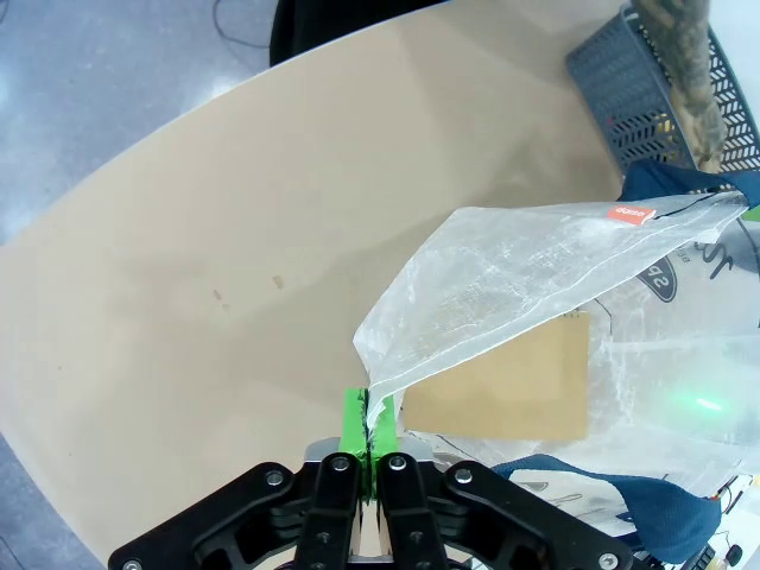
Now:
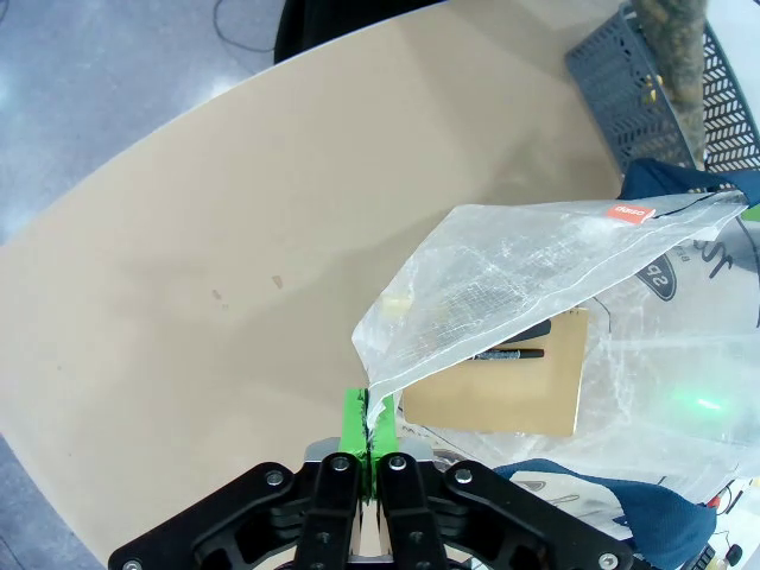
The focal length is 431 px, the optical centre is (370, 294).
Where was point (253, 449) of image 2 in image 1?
[253, 450]
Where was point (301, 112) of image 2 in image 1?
[301, 113]
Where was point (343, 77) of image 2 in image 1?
[343, 78]
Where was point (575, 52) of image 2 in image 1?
[575, 54]
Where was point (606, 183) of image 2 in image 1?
[606, 184]
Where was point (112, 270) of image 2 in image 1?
[112, 270]
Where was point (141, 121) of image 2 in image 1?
[142, 121]
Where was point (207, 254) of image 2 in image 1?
[207, 255]
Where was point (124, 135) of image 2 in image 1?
[124, 136]
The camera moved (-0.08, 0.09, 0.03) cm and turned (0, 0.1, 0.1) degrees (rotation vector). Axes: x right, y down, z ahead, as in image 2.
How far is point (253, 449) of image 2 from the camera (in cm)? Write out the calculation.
In image 1: (253, 450)
Lens distortion: too large to triangulate
Estimated depth ≈ 39.3 cm
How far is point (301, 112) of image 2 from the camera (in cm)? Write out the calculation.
In image 1: (301, 113)
Lens distortion: too large to triangulate
Estimated depth ≈ 38.7 cm
